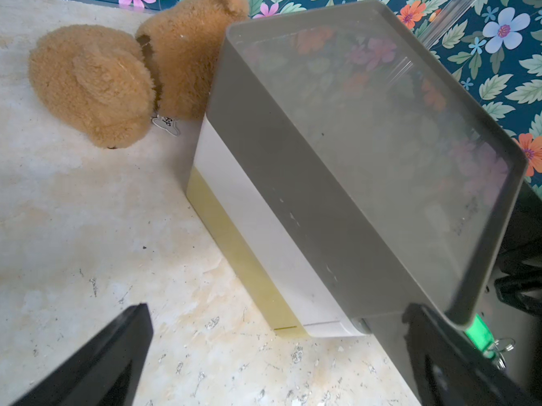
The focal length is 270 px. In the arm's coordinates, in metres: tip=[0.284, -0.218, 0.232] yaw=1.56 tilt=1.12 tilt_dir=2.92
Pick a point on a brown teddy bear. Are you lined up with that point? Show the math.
Brown teddy bear: pixel (101, 76)
Spot straight below the gripper: (193, 348)
Error right in the image: about -0.126 m
Error up in the image: about 0.181 m
Image right, in the arm's axes = (cos(yaw), sin(yaw)) = (cos(1.56), sin(1.56)) = (0.011, 1.000)
Image up, in the arm's axes = (-sin(yaw), cos(yaw)) = (-1.000, 0.011)
Move = error right * image right + error up * image up = -0.126 * (0.011, 1.000) + 0.181 * (-1.000, 0.011) = (-0.182, -0.124) m
Target = tip + move = (0.284, -0.218) + (-0.182, -0.124) = (0.102, -0.342) m
Distance to move = sqrt((-0.182)^2 + (-0.124)^2) = 0.220 m
Lined up (within 0.02 m)? 0.220 >= 0.02, so no
